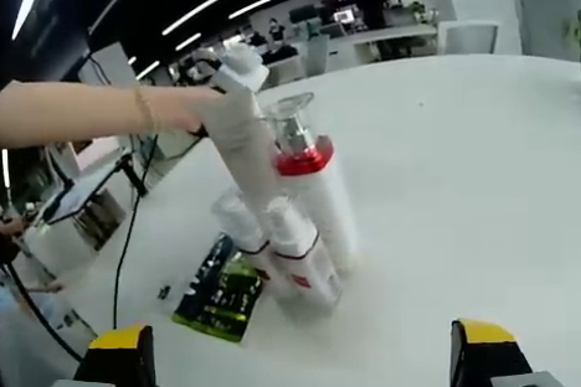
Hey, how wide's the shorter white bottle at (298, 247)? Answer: 3.3 centimetres.
